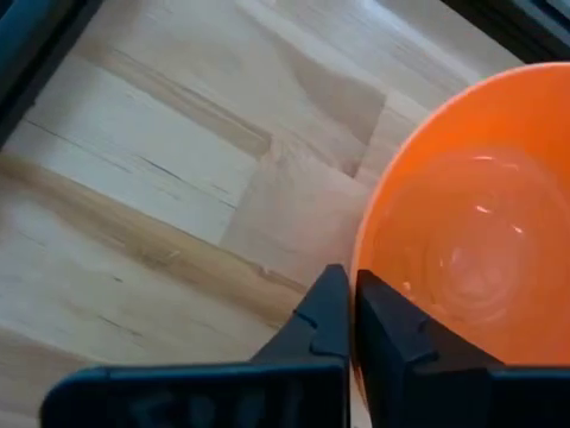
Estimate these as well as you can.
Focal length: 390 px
The distance between the lens and pixel (221,38) is 5.4 inches.
The distance between the lens and pixel (141,94) is 5.1 inches.
The distance between the lens and pixel (105,358) is 4.6 inches.
The distance between the lens and pixel (219,37) is 5.4 inches.
The distance between the lens and pixel (438,93) is 6.2 inches.
